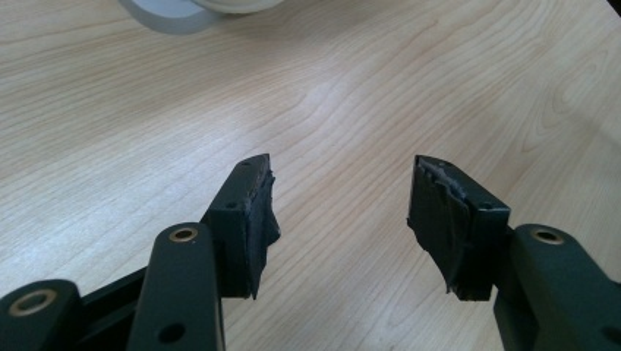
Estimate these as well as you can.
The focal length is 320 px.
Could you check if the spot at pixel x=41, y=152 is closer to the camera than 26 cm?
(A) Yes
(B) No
(A)
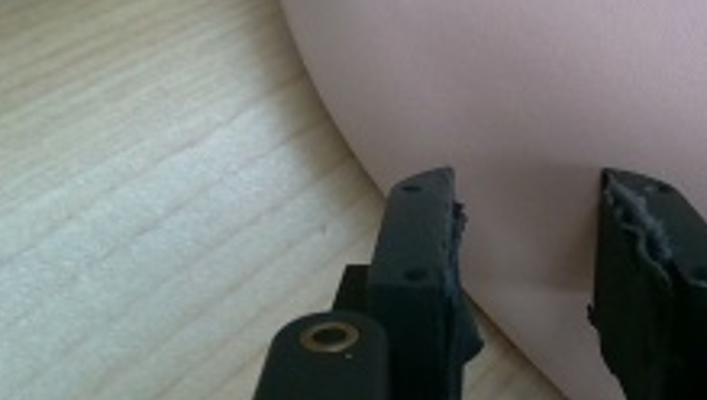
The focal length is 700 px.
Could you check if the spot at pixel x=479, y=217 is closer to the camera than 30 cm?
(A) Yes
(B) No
(A)
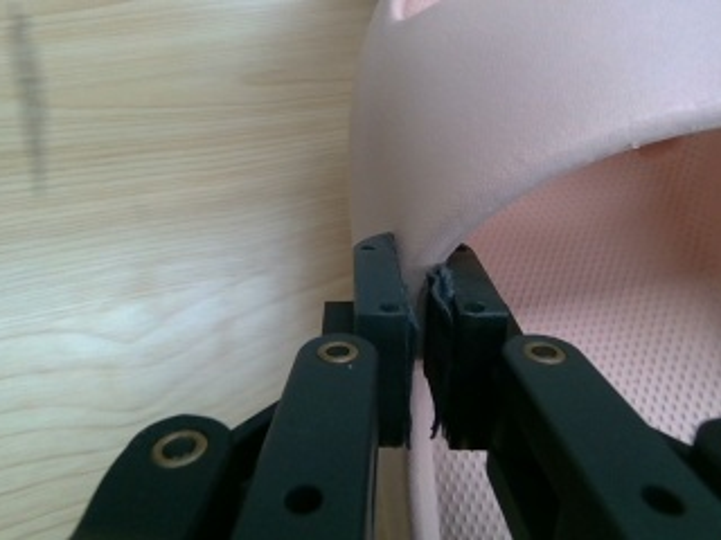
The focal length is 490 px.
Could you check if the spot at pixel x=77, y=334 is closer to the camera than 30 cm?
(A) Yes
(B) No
(A)
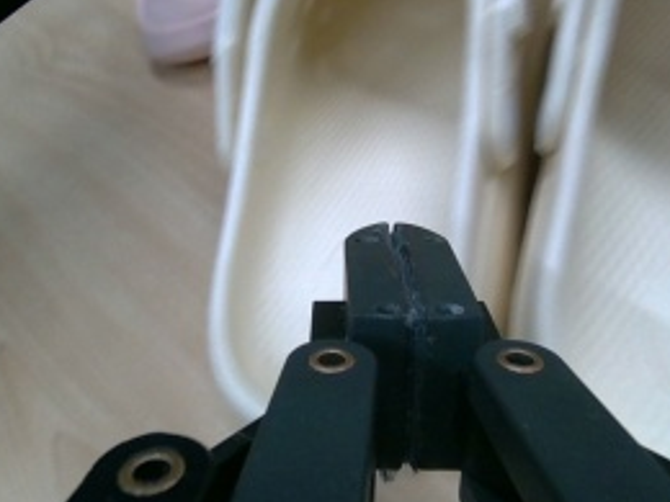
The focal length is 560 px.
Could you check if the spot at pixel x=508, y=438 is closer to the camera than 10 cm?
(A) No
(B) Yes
(B)
